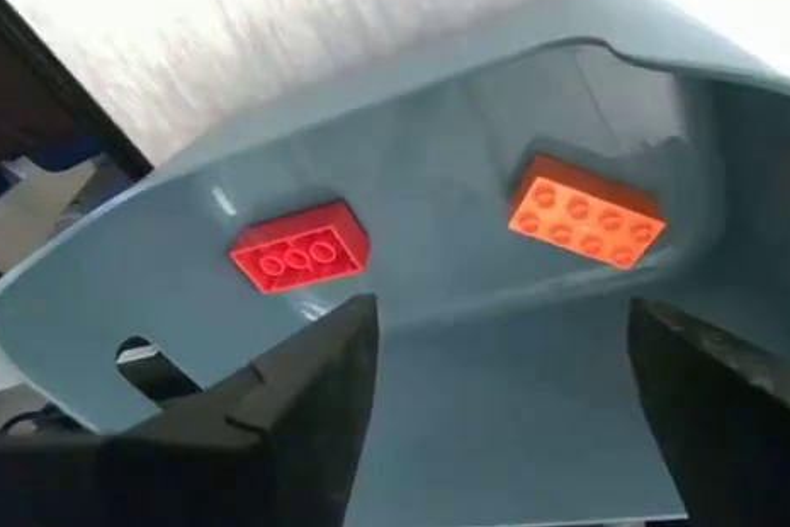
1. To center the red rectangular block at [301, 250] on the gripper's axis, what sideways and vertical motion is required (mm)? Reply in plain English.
To center the red rectangular block at [301, 250] on the tool axis, the gripper moves 87 millimeters left and 54 millimeters down.
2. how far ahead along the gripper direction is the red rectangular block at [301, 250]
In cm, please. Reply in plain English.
Moving straight along its axis, the tool tip reaches the level of the red rectangular block at [301, 250] after 16.3 centimeters.
